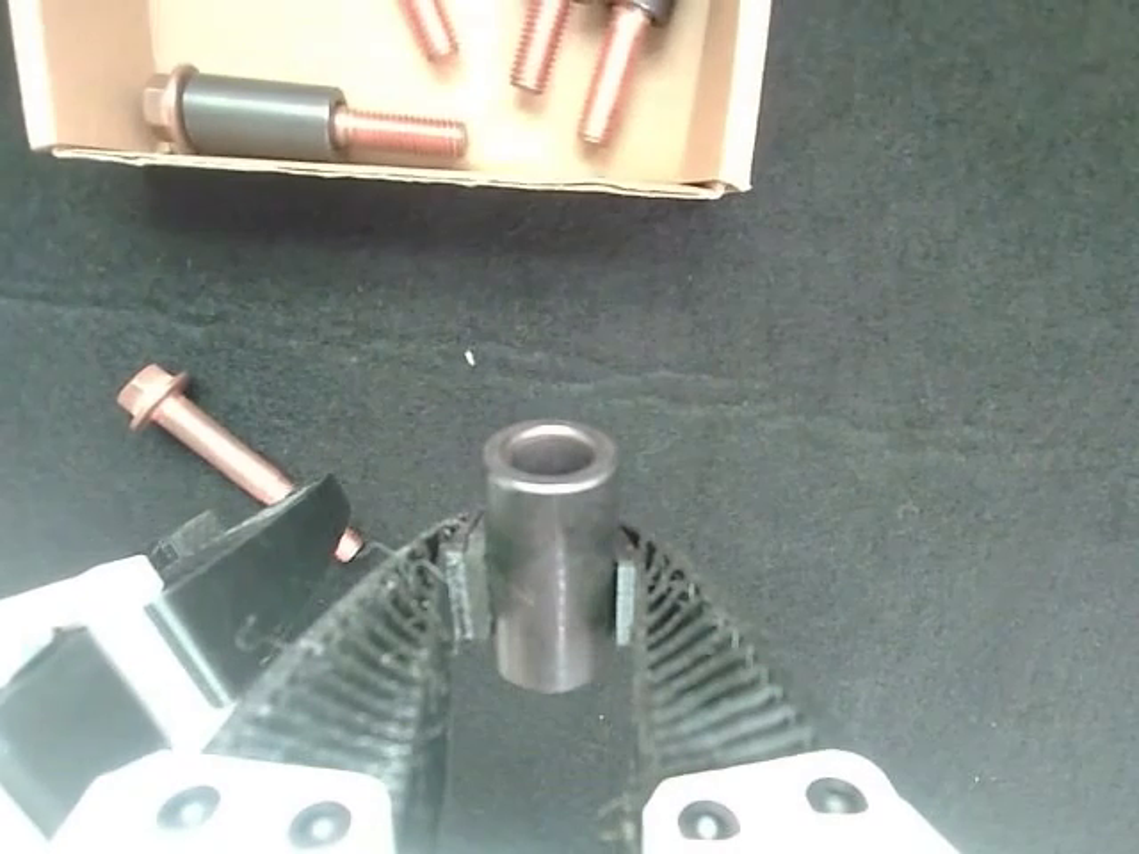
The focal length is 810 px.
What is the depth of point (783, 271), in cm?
21.8
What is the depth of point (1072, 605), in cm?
23.2
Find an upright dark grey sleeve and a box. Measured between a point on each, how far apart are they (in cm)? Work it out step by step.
Upright dark grey sleeve: at (549, 523), depth ≈ 11.1 cm
Box: at (287, 36), depth ≈ 19.2 cm
Difference in the image plane ≈ 12.2 cm
Depth difference = 19.2 − 11.1 = 8.1 cm
Distance = √(difference in the image plane² + depth difference²) = √(12.2² + 8.1²) = 14.6 cm
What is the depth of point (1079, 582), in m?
0.23
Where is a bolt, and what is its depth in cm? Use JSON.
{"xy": [223, 447], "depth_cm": 22.0}
